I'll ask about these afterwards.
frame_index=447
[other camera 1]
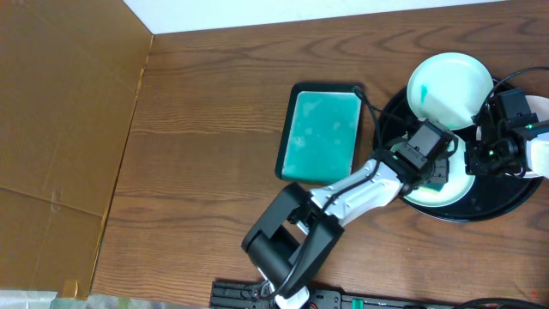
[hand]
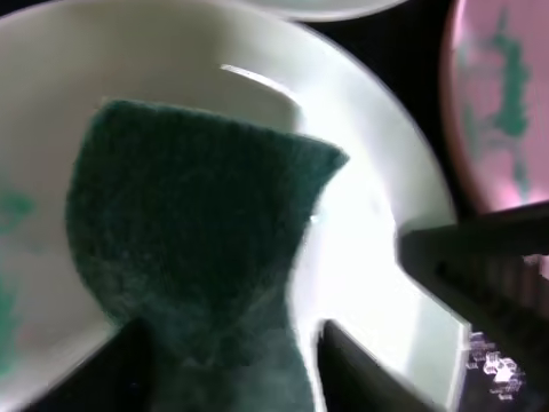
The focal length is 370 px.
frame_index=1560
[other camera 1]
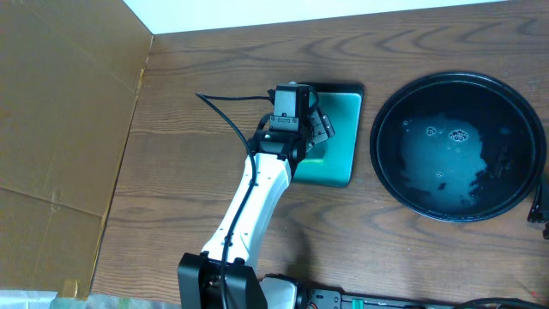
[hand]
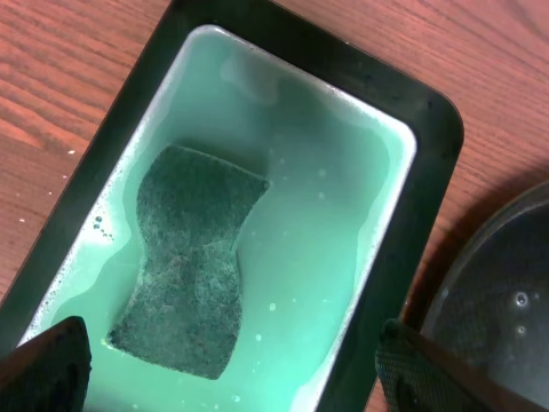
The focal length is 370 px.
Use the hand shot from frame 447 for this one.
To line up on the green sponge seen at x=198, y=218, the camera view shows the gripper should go up.
